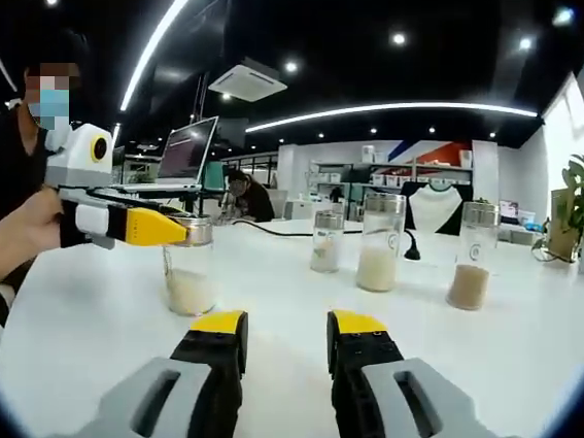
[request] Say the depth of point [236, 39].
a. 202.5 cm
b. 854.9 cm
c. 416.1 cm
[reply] a
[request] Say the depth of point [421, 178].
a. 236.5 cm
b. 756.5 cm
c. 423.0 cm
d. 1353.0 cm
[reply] c
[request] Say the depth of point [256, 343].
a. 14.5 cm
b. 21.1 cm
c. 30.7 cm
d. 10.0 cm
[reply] a
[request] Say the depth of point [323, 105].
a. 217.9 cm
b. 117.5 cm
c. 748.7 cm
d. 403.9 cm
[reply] d
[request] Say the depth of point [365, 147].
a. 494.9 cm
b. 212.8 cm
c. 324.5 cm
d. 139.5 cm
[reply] a
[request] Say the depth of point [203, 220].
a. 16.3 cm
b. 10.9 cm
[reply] a
